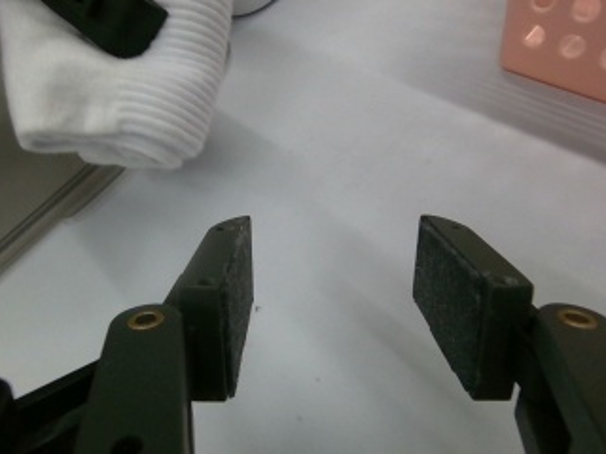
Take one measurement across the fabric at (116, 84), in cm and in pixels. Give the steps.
Physical span ≈ 6.8 cm
Edge pixels: (6, 84), (218, 84)
Apparent span = 218 - 6 = 212 px
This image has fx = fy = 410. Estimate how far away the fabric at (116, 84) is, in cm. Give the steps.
Depth = focal length * physical span / apparent span = 410 * 6.8 / 212 = 13.2 cm
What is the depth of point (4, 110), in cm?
26.2
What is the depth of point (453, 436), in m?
0.119
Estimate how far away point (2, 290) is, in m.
0.187
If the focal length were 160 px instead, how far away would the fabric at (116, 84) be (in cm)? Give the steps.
Depth = focal length * physical span / apparent span = 160 * 6.8 / 212 = 5.1 cm
